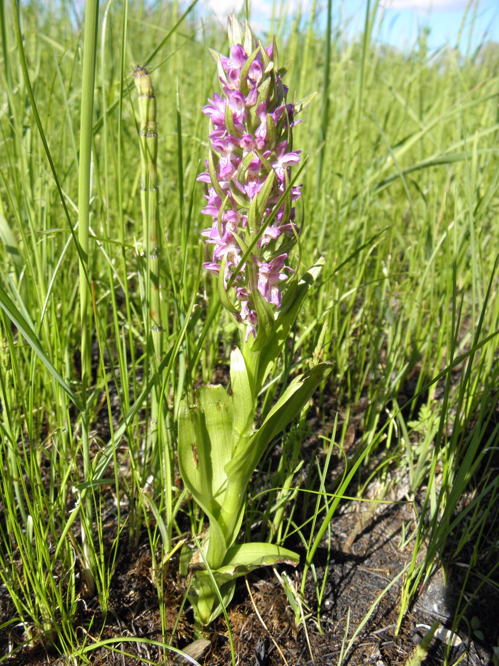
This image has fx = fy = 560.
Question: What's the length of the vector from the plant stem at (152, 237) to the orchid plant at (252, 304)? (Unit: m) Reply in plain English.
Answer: Around 0.06 m.

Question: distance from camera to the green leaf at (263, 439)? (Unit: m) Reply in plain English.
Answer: About 0.24 m.

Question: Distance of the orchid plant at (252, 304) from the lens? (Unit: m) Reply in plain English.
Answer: Around 0.22 m.

